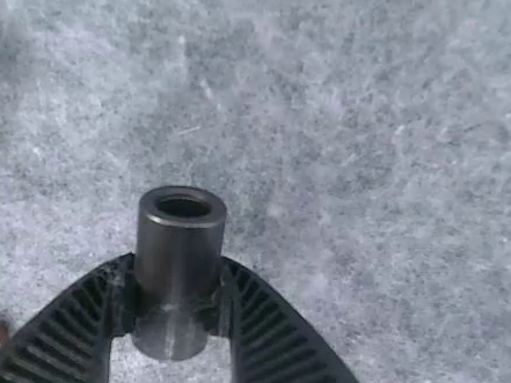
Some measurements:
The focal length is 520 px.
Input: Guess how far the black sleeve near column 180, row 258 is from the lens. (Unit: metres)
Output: 0.106
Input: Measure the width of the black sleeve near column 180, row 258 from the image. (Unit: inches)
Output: 0.7
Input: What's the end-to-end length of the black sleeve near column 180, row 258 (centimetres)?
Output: 3.9
